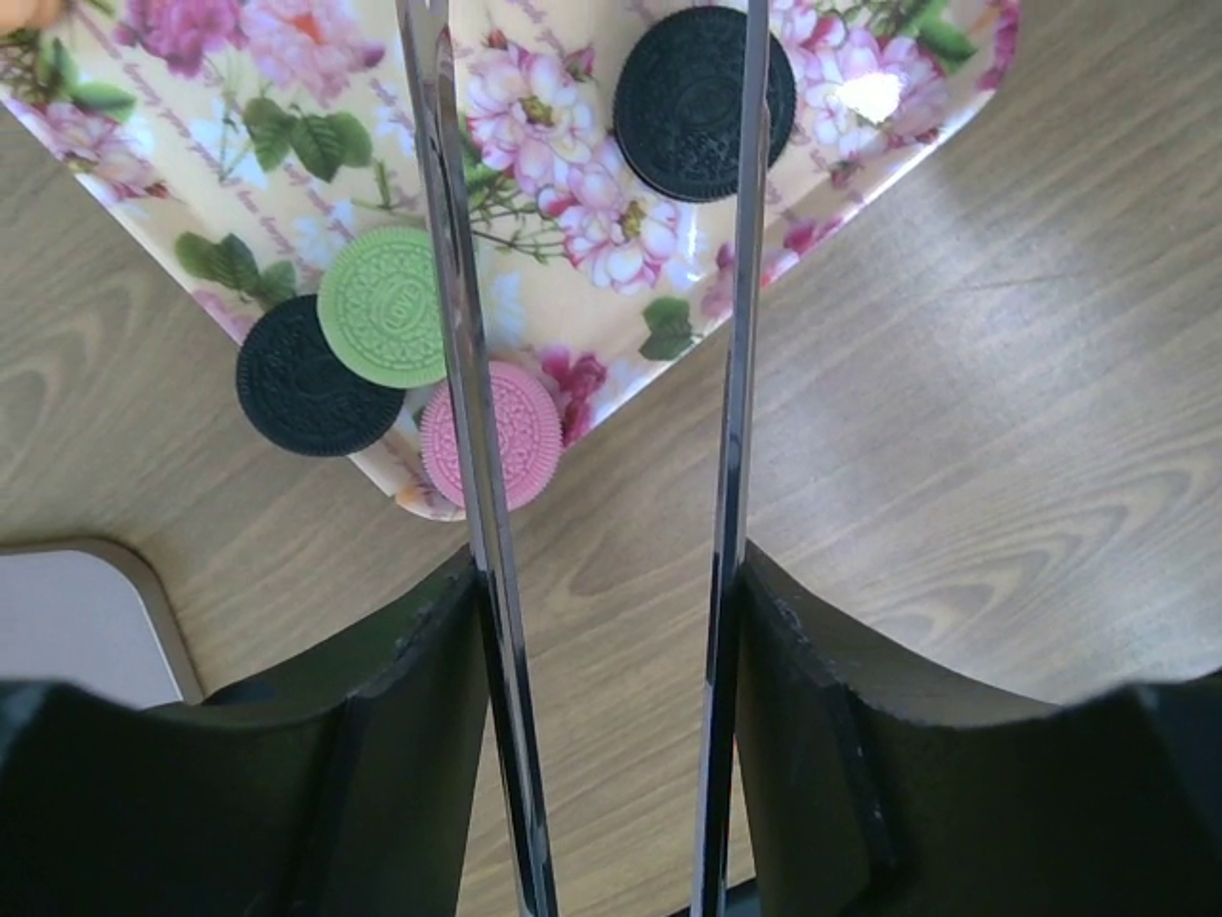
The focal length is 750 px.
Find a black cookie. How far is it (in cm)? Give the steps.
Location: (302, 400)
Edge pixels: (254, 329), (363, 448)
Span in the image = √((363 - 254)² + (448 - 329)²) = 161 px
Real span ≈ 4.4 cm
Depth = focal length × real span / span in the image = 750 × 4.4 / 161 = 20.5 cm
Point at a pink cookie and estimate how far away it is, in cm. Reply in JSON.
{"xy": [527, 421], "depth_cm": 21.5}
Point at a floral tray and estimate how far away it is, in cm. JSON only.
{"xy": [239, 128], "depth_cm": 20.9}
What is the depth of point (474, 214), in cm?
21.2
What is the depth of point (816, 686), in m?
0.08
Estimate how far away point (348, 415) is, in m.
0.21
